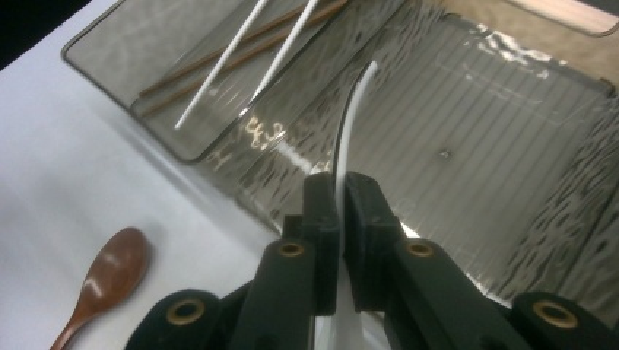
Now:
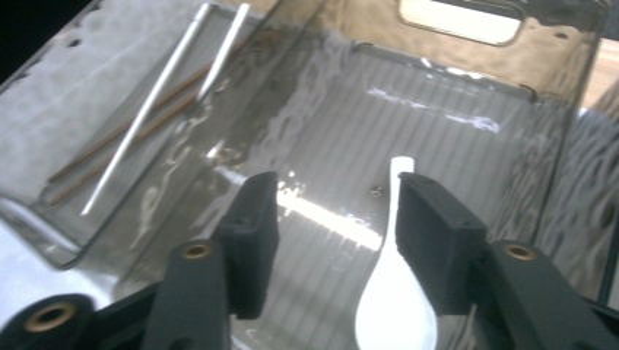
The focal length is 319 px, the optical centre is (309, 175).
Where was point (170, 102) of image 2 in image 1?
[256, 39]
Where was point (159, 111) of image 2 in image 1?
[246, 46]
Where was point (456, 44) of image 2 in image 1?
[547, 28]
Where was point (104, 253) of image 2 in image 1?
[216, 159]
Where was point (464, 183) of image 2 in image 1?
[527, 160]
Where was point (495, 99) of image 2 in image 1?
[572, 89]
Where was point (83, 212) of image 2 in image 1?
[175, 127]
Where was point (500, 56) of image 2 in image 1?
[588, 46]
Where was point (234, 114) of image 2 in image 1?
[331, 59]
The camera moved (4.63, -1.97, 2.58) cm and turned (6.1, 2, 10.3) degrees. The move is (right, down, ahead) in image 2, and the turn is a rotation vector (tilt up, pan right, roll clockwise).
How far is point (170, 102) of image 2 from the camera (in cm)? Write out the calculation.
In image 1: (256, 39)
Lens distortion: small
Without the rotation = (256, 39) rotated by (-6.1, -2, -10.3) degrees = (227, 89)
Shift in x = 227 - 170 = 57 px
Pixels from centre = 227 - 309 = -82 px
Depth = (focal length * move right - pixels from centre * move ahead) / shift = (319 * 4.63 - (-82) * 2.58) / 57 = (1476.97 - (-211.56)) / 57 = 1688.53 / 57 = 29.6 cm
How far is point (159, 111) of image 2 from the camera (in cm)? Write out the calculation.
In image 1: (246, 46)
Lens distortion: small
Without the rotation = (246, 46) rotated by (-6.1, -2, -10.3) degrees = (218, 97)
Shift in x = 218 - 159 = 59 px
Pixels from centre = 218 - 309 = -91 px
Depth = (focal length * move right - pixels from centre * move ahead) / shift = (319 * 4.63 - (-91) * 2.58) / 59 = (1476.97 - (-234.78)) / 59 = 1711.75 / 59 = 29.0 cm
